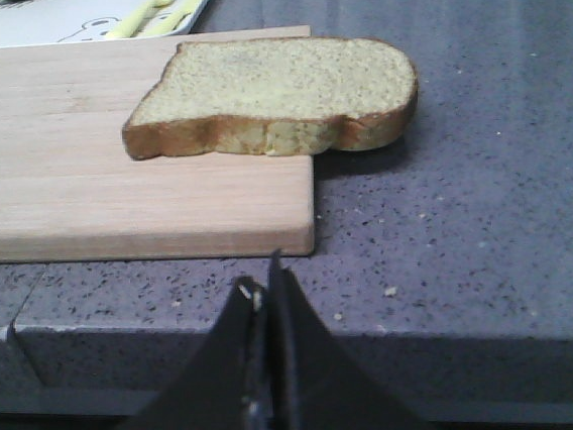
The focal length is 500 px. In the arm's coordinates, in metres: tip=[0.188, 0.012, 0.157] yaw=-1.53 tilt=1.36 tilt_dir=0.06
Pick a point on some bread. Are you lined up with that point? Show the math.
Bread: pixel (279, 92)
Spot straight below the gripper: below the picture
Error right in the picture ≈ 0.007 m
Error up in the picture ≈ 0.163 m
Picture right, in the arm's axes = (cos(yaw), sin(yaw)) = (cos(-1.53), sin(-1.53)) = (0.041, -0.999)
Picture up, in the arm's axes = (-sin(yaw), cos(yaw)) = (0.999, 0.041)
Move = error right × picture right + error up × picture up = 0.007 × (0.041, -0.999) + 0.163 × (0.999, 0.041) = (0.163, 0.000) m
Goal = tip + move = (0.188, 0.012) + (0.163, 0.000) = (0.351, 0.012) m
Length of the move = √(0.163² + 0.000²) = 0.163 m
Lined up (within 0.02 m)? 0.163 ≥ 0.02, so no
